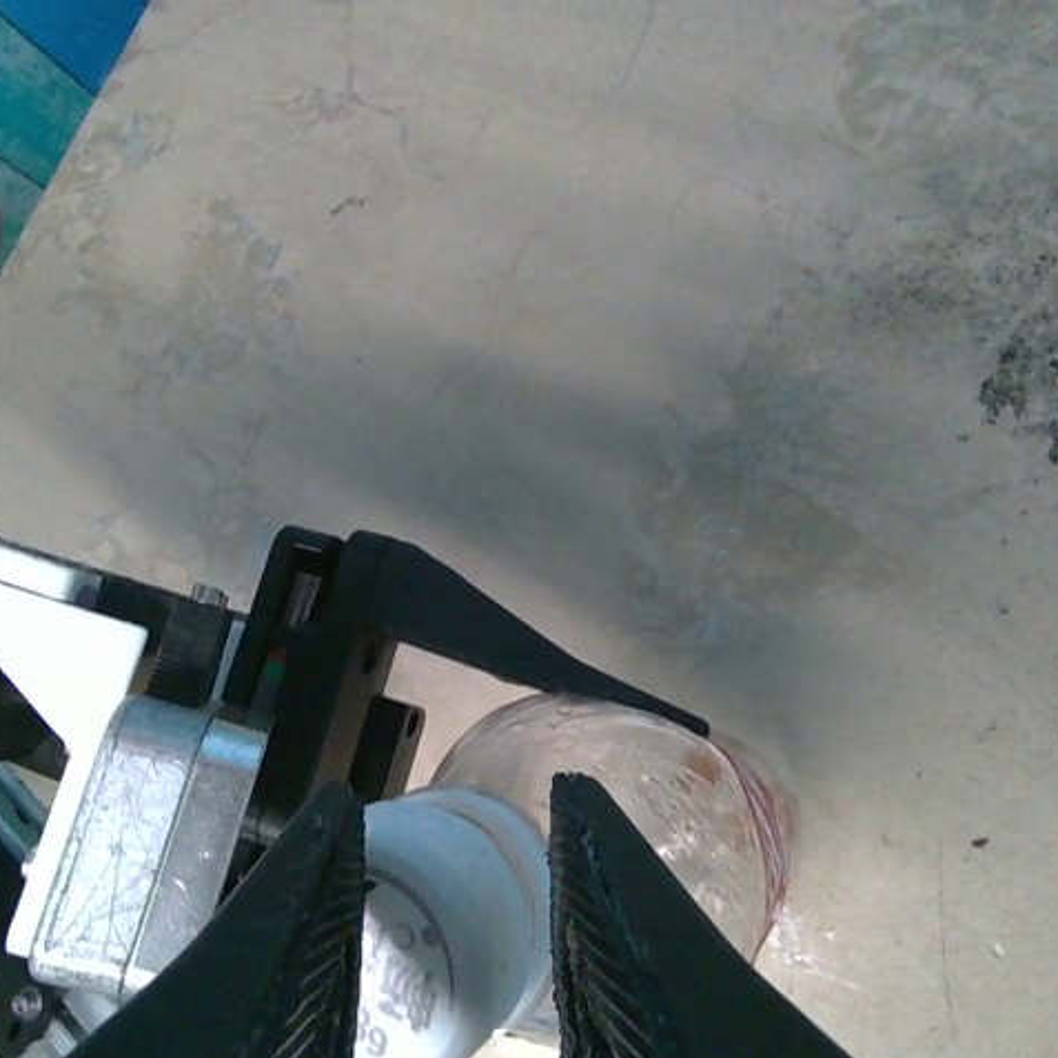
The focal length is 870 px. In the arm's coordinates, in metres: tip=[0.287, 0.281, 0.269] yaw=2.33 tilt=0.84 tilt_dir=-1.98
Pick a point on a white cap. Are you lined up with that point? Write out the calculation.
White cap: at (458, 903)
Spot straight below the gripper: (528, 814)
Offset right in the picture ≈ -0.004 m
Offset up in the picture ≈ -0.010 m
Picture right, in the arm's axes = (cos(yaw), sin(yaw)) = (cos(2.33), sin(2.33)) = (-0.688, 0.725)
Picture up, in the arm's axes = (-sin(yaw), cos(yaw)) = (-0.725, -0.688)
Move = offset right * picture right + offset up * picture up = -0.004 * (-0.688, 0.725) + (-0.010) * (-0.725, -0.688) = (0.010, 0.004) m
Goal = tip + move = (0.287, 0.281) + (0.010, 0.004) = (0.297, 0.285) m
Distance to move = sqrt(0.010^2 + 0.004^2) = 0.011 m
Lined up (within 0.02 m)? 0.011 < 0.02, so yes
